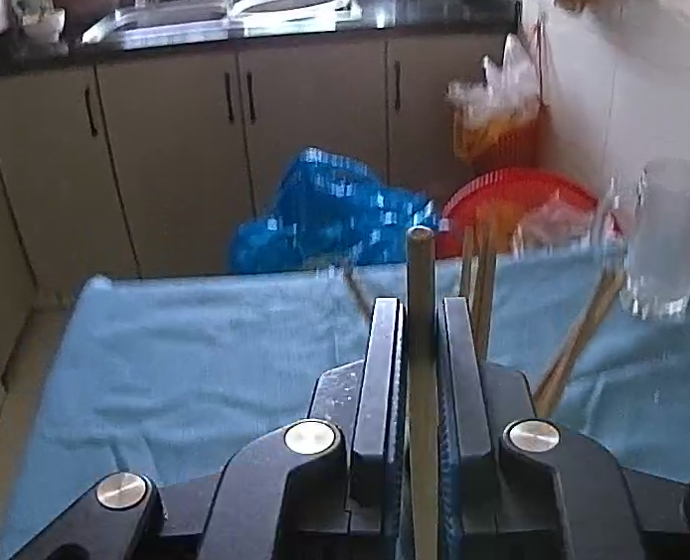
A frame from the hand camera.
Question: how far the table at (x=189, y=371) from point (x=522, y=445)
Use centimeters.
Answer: about 52.5 centimeters

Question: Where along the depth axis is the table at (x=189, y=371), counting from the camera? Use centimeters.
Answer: about 57.3 centimeters

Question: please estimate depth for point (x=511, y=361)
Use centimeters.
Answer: about 56.7 centimeters

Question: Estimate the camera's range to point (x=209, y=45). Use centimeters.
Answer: about 137.6 centimeters

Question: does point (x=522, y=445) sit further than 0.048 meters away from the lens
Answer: yes

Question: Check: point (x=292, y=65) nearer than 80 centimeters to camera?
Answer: no

